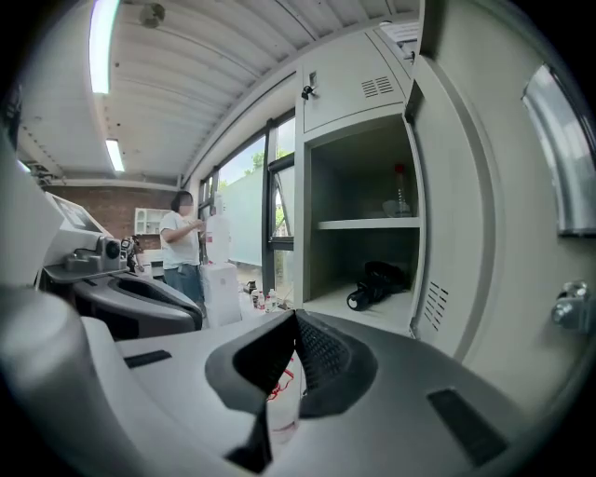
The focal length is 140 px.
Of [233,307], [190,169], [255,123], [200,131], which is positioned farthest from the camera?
[190,169]

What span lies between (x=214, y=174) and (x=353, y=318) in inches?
126.76

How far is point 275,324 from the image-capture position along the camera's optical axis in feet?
0.27

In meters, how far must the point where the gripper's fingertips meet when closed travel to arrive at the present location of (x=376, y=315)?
0.27

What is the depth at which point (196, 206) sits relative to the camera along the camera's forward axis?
295.6cm

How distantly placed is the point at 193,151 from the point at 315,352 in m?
3.65

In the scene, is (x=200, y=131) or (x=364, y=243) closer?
(x=364, y=243)

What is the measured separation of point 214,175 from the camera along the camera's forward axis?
8.106 ft

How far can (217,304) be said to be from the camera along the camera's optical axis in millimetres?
1149

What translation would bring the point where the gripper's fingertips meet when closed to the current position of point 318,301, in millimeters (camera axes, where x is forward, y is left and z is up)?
(243, -62, -110)

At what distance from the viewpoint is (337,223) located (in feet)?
1.11

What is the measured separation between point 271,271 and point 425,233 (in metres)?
1.45

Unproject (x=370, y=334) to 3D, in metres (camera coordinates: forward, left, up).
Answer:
(0.061, -0.038, -0.050)

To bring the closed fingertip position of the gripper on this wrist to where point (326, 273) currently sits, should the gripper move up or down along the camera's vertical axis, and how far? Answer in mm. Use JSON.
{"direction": "down", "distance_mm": 61}

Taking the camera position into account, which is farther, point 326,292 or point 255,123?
point 255,123

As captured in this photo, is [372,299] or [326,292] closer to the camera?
[372,299]

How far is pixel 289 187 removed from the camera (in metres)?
1.39

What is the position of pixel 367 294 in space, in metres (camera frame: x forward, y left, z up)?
(0.304, -0.167, -0.133)

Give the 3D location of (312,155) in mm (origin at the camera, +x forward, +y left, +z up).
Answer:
(357, -41, 236)

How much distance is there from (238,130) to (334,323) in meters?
2.36

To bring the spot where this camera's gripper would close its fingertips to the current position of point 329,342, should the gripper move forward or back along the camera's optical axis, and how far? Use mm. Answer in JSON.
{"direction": "back", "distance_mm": 37}

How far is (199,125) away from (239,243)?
208.3cm

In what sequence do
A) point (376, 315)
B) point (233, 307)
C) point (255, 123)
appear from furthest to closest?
point (255, 123)
point (233, 307)
point (376, 315)

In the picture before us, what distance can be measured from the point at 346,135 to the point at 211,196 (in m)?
2.93

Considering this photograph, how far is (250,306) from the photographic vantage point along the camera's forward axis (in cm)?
133.6

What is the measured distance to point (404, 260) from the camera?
0.51 m

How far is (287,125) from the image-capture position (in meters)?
1.40
